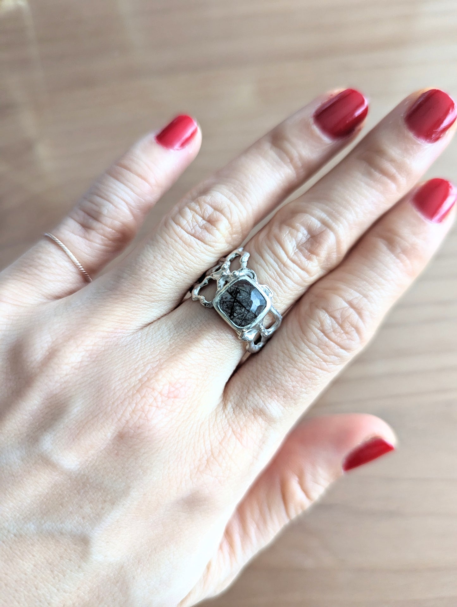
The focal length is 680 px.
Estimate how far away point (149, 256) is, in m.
0.165
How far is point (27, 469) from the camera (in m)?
0.157
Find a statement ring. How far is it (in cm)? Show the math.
Location: (241, 300)
Endpoints: (218, 263), (266, 340)
Size in the image = sqrt((266 - 218)**2 + (340 - 263)**2) = 91 px
True size ~ 2.1 cm
Distance from the camera = focal length * true size / size in the image = 680 * 2.1 / 91 = 15.7 cm
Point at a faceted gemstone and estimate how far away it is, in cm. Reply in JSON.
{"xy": [242, 303], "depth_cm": 15.6}
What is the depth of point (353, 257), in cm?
16.9
